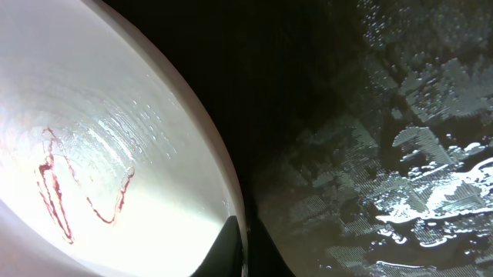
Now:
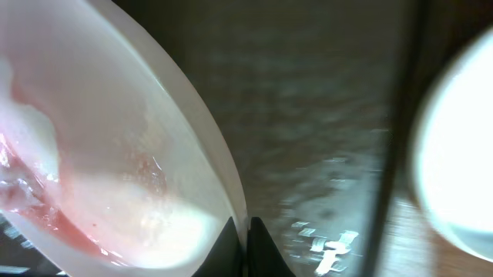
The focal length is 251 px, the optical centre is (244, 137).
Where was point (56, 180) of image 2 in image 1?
out of view
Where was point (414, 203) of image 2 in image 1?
out of view
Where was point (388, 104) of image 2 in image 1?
out of view
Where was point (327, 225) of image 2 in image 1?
out of view
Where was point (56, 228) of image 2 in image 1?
out of view
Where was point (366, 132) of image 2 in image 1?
out of view
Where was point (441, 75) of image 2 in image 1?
out of view
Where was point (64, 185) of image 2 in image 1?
out of view
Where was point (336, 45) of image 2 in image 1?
out of view
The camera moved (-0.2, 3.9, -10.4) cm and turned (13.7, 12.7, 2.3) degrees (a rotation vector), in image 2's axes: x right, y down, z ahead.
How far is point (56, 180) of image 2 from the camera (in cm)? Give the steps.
In image 1: out of view, so can't triangulate
Depth ~ 13.2 cm
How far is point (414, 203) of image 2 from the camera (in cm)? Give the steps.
In image 1: out of view, so can't triangulate
Depth ~ 19.1 cm
